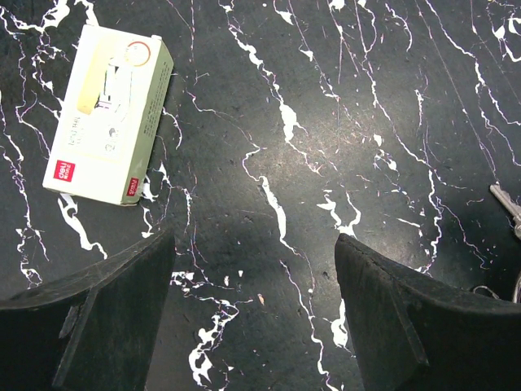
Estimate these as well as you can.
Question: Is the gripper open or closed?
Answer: Open

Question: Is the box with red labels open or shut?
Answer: Shut

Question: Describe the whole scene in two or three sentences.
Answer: A pale box with red labels rests on a black marble-patterned surface with white veins. Two dark gripper fingers reach in from the bottom of the view, with nothing held between them. At the right edge, a small metallic item and part of a dark object are only partly in view.

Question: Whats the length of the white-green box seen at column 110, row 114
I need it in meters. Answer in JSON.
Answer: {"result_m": 0.111}

